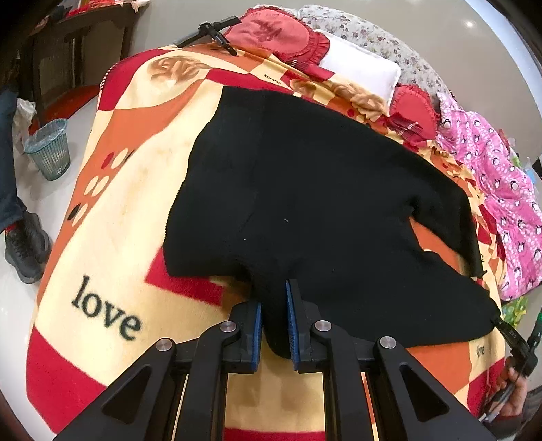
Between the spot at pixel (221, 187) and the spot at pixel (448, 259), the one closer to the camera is the spot at pixel (221, 187).
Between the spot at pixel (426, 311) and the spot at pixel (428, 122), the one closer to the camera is the spot at pixel (426, 311).
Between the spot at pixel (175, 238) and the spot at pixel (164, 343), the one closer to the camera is the spot at pixel (164, 343).
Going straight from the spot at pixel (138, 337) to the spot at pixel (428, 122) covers 104.2 cm.
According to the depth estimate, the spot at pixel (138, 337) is 9.5 cm from the camera.
